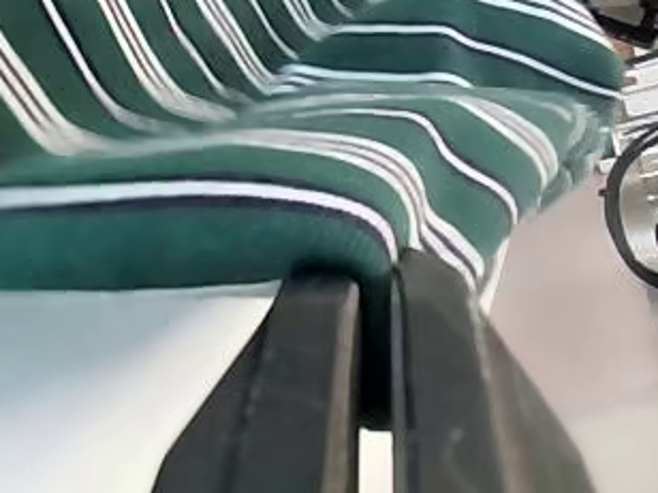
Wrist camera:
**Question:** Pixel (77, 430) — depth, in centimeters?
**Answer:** It's 16.0 centimeters away.

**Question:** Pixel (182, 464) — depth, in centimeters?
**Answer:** It's 6.3 centimeters away.

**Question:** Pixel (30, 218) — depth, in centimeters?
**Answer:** It's 10.3 centimeters away.

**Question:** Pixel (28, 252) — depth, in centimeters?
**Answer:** It's 10.3 centimeters away.

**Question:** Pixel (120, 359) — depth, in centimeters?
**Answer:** It's 17.2 centimeters away.

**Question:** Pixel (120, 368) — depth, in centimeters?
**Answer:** It's 17.2 centimeters away.

